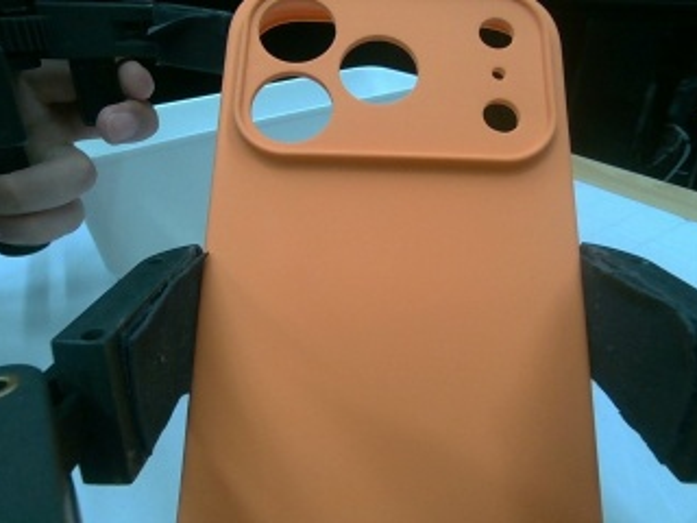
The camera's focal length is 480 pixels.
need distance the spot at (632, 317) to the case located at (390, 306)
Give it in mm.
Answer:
38 mm
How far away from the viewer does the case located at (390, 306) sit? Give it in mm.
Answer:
Depth: 81 mm.
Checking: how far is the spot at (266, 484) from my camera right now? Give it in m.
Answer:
Close to 0.075 m.
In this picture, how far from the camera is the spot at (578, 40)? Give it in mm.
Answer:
1301 mm, roughly.
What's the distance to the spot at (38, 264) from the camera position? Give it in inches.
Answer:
It's roughly 14.3 in from the lens.
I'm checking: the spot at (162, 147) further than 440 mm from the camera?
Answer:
nope
